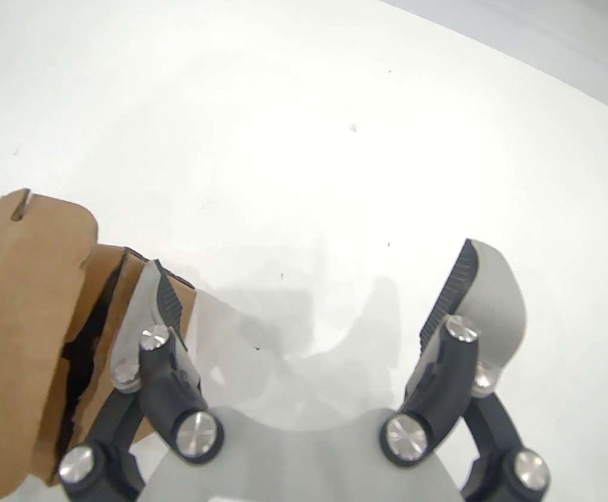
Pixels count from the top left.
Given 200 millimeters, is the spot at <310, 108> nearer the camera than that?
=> No
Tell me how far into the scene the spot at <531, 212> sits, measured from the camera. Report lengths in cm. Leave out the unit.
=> 21.9
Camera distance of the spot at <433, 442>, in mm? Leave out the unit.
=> 60
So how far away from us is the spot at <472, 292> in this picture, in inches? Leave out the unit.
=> 3.1
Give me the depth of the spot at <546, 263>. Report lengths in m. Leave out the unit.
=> 0.205
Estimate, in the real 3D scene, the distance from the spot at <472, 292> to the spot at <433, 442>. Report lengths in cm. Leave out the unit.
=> 4.1
